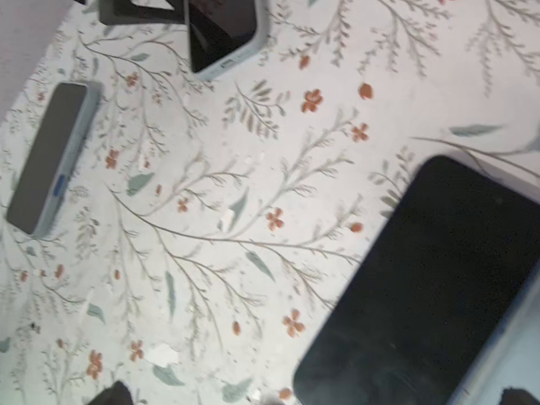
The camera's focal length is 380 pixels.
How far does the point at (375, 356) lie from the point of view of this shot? 189 mm
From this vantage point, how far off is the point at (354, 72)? 246 mm
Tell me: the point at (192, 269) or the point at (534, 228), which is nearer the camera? the point at (534, 228)
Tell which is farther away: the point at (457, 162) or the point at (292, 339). the point at (292, 339)
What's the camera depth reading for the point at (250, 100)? 292 mm
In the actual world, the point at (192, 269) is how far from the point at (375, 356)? 146 mm
